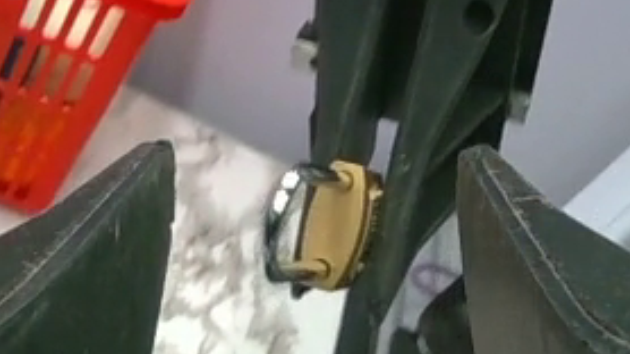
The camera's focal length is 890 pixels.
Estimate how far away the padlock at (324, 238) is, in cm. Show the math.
True span ≈ 2.9 cm
Edge pixels: (324, 166), (324, 289)
Apparent span = 289 - 166 = 123 px
Distance = focal length * true span / apparent span = 890 * 2.9 / 123 = 21.0 cm
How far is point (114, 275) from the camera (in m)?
0.112
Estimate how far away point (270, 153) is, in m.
0.935
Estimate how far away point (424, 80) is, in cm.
22.7
